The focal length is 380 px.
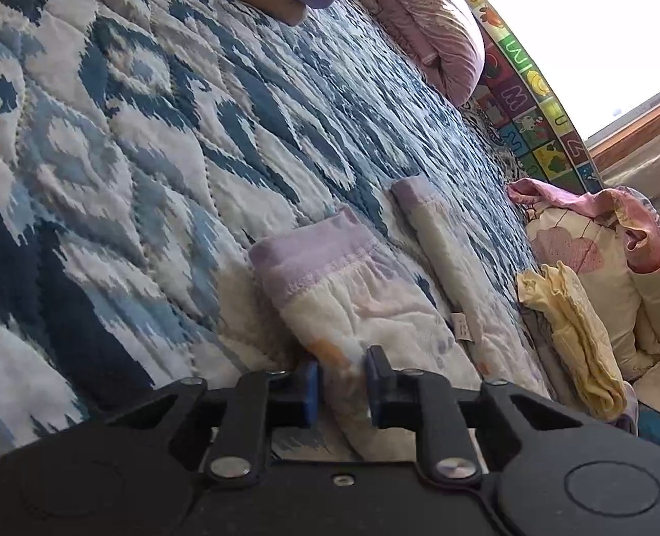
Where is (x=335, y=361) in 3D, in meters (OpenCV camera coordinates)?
(0.002, 0.033, 0.130)

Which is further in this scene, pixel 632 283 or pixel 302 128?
pixel 632 283

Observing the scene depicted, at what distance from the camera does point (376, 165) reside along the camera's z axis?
1.014 feet

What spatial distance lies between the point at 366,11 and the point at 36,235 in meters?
1.128

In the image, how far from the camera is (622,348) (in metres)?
0.749

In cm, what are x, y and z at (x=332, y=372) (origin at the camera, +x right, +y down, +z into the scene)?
(0.1, 3.6, 13.0)

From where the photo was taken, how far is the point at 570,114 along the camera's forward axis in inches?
57.30

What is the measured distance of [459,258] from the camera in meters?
0.298

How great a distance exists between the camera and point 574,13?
3.923 ft

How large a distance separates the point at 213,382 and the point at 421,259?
200 mm

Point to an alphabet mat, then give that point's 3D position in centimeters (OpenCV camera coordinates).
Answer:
(537, 91), at (88.7, -76.4, 134.0)

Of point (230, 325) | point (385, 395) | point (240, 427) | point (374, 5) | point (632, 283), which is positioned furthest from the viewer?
point (374, 5)

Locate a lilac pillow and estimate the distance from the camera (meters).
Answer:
(424, 24), 0.936 meters

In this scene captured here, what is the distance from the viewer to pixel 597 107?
1398mm

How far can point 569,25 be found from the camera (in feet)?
4.056

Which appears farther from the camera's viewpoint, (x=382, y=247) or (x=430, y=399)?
(x=382, y=247)

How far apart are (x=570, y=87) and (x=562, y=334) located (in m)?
1.576

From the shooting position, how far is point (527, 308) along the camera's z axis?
1.561ft

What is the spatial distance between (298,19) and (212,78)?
227 mm
